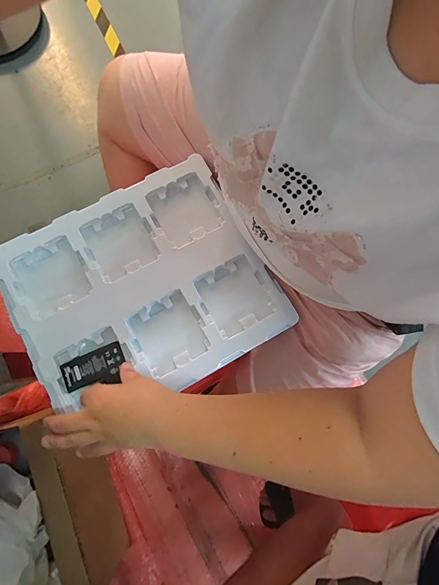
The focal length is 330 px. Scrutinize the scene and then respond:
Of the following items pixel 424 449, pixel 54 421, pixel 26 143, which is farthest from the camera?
pixel 26 143

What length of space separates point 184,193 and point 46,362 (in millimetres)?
289

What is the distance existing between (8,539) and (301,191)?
711mm

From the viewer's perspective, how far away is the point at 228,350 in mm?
419

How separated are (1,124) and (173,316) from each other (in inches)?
39.79

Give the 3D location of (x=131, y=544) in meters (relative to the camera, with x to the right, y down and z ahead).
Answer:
(-0.211, 0.602, 0.786)

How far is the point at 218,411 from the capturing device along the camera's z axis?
279 mm

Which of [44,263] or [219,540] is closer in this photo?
[44,263]

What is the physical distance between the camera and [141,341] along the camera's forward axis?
42.7 cm

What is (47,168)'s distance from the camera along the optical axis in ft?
3.370

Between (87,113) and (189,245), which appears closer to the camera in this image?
(189,245)

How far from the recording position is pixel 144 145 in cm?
52.9

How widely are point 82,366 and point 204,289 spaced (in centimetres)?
18.3

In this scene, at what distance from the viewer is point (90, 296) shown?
1.390 feet

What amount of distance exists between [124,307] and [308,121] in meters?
0.322

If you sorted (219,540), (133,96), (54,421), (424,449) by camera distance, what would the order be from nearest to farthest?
(424,449)
(54,421)
(133,96)
(219,540)

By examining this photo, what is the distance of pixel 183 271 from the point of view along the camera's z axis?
1.417ft

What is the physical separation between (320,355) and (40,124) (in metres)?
1.123

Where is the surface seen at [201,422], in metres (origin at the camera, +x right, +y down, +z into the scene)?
(-0.015, 0.110, 0.278)

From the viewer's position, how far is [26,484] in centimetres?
58.9

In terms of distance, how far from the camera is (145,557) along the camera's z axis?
2.575 feet

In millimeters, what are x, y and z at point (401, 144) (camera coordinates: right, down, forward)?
(88, -72, 156)
